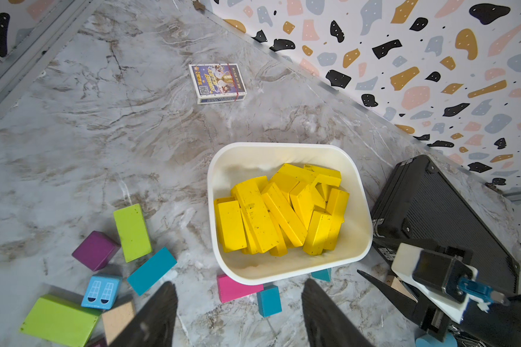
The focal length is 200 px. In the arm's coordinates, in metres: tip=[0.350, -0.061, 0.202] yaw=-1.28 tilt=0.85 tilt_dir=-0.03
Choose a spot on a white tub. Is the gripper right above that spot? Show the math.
White tub: pixel (285, 145)
Where the gripper would land: (192, 264)
Gap right in the image ≈ 0.111 m
Gap up in the image ≈ 0.148 m
Image right, in the arm's axes = (cos(yaw), sin(yaw)) = (cos(-1.28), sin(-1.28)) = (0.287, -0.958)
Image up, in the arm's axes = (-sin(yaw), cos(yaw)) = (0.958, 0.287)
Move = gap right × image right + gap up × image up = 0.111 × (0.287, -0.958) + 0.148 × (0.958, 0.287) = (0.174, -0.064) m
Goal = tip + move = (0.350, -0.061) + (0.174, -0.064) = (0.524, -0.125) m
Length of the move = √(0.174² + (-0.064)²) = 0.185 m
Lined up (within 0.02 m)? 0.185 ≥ 0.02, so no
